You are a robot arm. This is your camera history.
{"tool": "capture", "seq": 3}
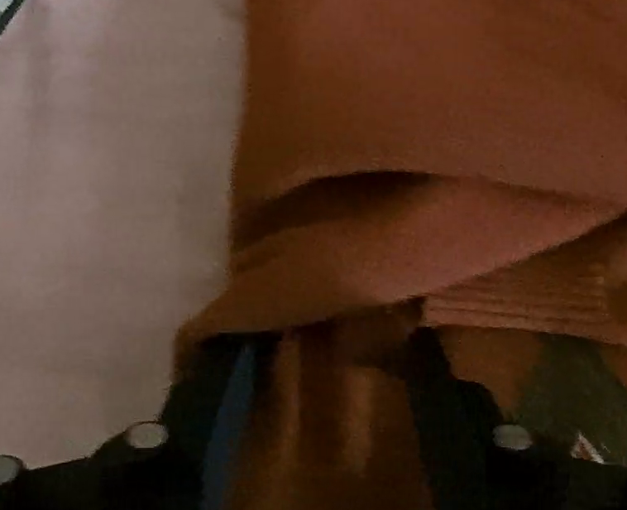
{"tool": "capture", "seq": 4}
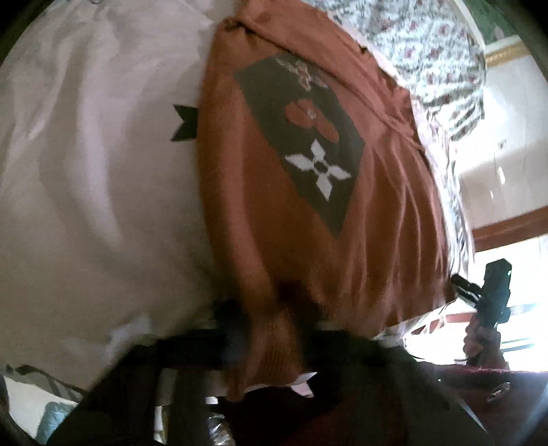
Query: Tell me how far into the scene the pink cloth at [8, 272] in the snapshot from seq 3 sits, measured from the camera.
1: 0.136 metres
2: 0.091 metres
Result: 1
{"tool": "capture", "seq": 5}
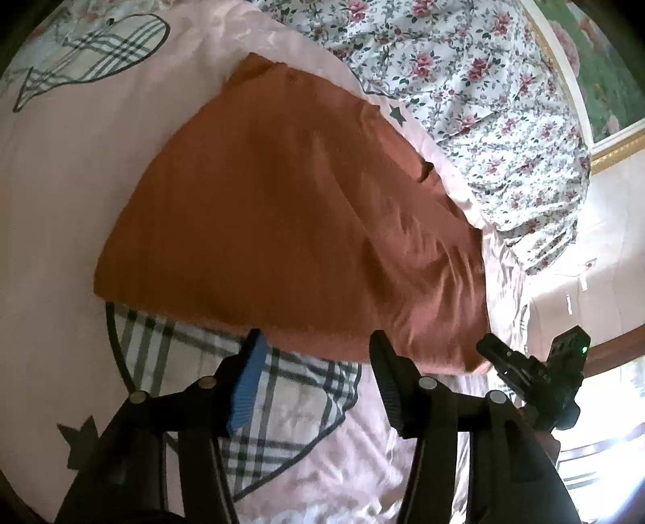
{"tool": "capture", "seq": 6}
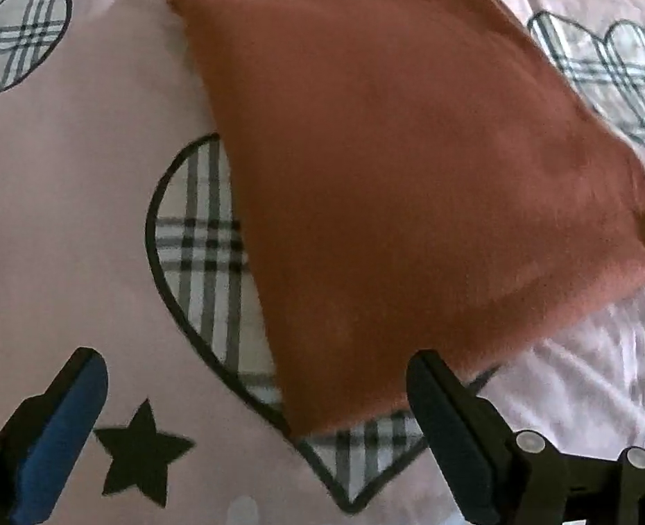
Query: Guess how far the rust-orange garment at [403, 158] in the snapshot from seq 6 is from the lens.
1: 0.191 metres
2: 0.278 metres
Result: 1
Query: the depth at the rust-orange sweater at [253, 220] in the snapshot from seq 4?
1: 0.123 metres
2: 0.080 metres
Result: 1
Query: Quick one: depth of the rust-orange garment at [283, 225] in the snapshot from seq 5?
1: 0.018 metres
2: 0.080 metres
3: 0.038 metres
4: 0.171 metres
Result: 4
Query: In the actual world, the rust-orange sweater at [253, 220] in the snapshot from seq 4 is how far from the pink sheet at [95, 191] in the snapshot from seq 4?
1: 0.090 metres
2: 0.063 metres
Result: 1
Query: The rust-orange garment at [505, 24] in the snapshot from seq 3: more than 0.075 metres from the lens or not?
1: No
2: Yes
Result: 2
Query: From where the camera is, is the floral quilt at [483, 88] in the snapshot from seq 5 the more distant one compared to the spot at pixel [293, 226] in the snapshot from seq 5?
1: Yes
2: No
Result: 1
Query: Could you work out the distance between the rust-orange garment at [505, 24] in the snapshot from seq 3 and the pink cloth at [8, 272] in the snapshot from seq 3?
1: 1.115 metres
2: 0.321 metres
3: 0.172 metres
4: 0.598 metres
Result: 3
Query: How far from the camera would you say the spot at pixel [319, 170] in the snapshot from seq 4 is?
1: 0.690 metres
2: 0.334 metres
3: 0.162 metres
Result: 3
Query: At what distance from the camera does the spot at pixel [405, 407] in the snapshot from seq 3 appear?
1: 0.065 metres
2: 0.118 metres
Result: 2
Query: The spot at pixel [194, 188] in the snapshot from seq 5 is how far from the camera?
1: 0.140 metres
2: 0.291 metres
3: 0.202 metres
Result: 1
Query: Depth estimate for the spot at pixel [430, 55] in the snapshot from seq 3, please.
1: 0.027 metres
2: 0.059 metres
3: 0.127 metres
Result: 3
